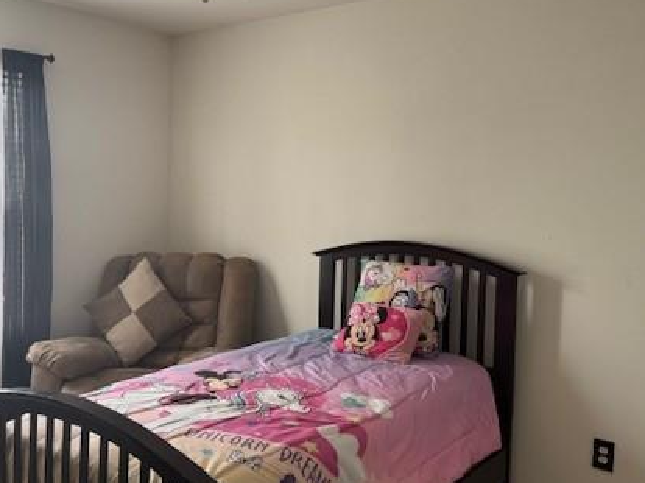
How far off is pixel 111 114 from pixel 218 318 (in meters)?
1.49

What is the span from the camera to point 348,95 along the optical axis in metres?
3.86

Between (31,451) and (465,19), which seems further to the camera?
(465,19)

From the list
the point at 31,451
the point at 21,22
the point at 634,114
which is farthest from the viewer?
the point at 21,22

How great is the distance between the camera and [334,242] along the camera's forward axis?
395 centimetres

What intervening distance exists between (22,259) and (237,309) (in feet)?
4.17

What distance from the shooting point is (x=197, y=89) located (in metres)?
4.54

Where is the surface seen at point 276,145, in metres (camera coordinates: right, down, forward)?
(-0.29, -0.59, 4.19)

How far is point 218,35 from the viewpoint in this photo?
14.4 ft

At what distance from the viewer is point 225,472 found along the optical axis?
6.17ft

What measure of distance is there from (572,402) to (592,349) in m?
0.27

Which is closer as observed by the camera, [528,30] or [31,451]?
[31,451]

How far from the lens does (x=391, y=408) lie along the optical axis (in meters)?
2.56

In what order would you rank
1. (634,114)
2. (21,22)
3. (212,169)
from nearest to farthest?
(634,114)
(21,22)
(212,169)

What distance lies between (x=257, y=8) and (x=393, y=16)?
82 centimetres

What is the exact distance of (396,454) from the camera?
2445 mm

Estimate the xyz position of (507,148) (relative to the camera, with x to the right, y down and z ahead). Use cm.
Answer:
(88, -45, 335)

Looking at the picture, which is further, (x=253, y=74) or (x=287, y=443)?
(x=253, y=74)

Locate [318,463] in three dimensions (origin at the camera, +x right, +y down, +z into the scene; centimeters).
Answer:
(-1, 68, 210)

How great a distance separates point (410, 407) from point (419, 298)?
0.79 meters

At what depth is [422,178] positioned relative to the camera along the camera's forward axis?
142 inches

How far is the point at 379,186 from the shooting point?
3768 millimetres

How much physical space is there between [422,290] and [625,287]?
2.85ft
